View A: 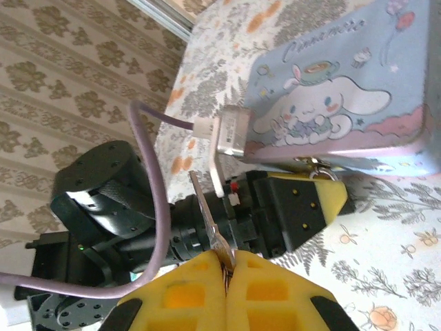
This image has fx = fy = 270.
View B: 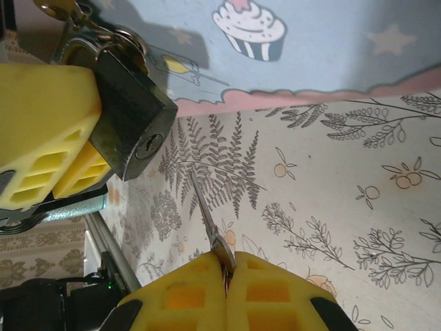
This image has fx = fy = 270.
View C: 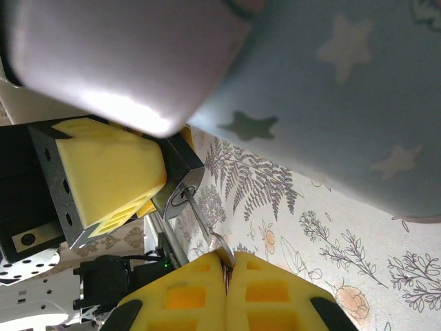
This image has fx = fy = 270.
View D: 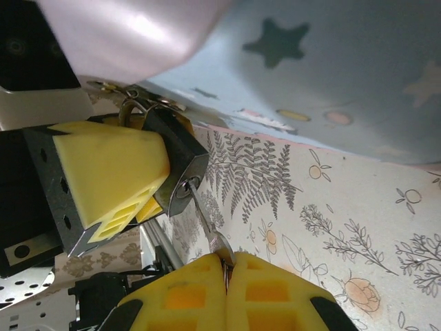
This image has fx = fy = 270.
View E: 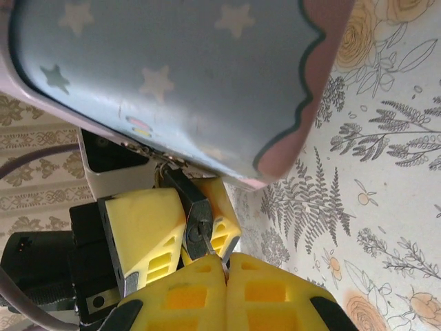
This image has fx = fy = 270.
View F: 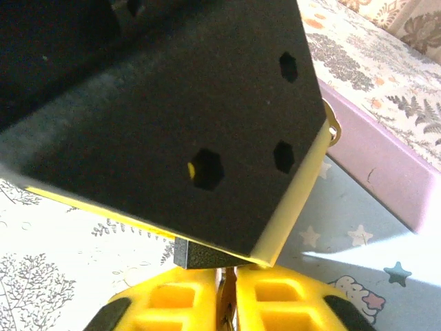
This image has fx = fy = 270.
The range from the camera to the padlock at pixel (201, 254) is 3 inches.
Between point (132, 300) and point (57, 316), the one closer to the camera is point (132, 300).
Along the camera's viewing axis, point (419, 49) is 18 inches out.
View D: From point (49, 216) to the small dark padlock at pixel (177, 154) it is 3 inches.
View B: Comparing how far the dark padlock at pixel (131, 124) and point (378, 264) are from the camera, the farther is point (378, 264).
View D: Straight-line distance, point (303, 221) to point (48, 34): 7 inches.
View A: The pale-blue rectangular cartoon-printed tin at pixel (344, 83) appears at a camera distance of 8 inches.
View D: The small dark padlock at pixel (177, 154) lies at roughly 4 inches from the camera.
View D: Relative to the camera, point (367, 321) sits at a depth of 5 inches.
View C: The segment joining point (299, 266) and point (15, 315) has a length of 15 inches.
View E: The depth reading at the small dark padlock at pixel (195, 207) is 4 inches.
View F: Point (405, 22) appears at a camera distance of 18 inches.
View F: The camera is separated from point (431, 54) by 18 inches.
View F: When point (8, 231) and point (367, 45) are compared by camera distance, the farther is point (367, 45).
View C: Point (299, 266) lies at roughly 7 inches from the camera.
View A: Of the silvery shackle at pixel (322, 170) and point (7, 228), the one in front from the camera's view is the silvery shackle at pixel (322, 170).
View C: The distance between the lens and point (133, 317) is 2 inches.
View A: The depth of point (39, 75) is 23 inches.
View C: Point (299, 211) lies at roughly 7 inches from the camera.
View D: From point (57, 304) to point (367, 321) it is 16 inches.
